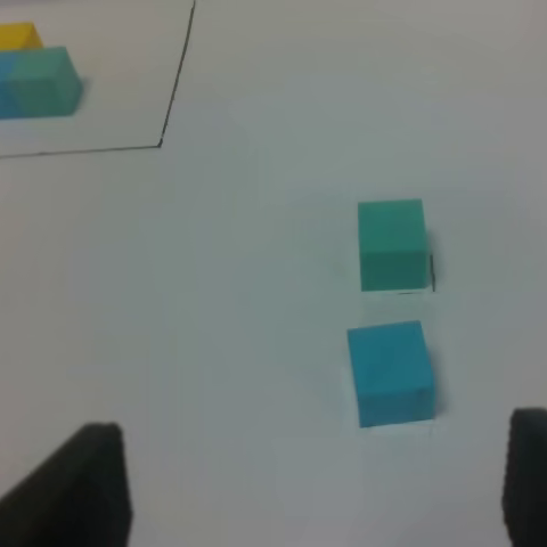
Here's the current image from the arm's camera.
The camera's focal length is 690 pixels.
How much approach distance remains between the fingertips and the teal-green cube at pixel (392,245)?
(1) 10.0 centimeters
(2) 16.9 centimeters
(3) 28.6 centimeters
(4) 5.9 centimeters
(3)
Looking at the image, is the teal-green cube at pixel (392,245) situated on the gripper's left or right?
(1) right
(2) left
(1)
